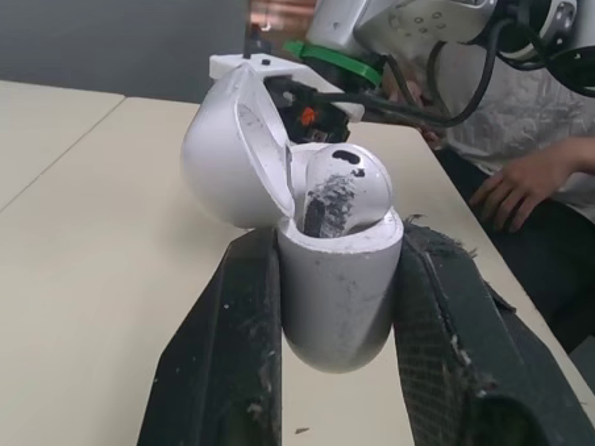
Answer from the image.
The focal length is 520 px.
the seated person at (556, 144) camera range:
0.859 metres
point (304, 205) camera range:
0.084 metres
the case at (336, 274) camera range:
0.079 metres
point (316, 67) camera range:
0.358 metres
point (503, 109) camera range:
0.900 metres
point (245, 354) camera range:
0.063 metres
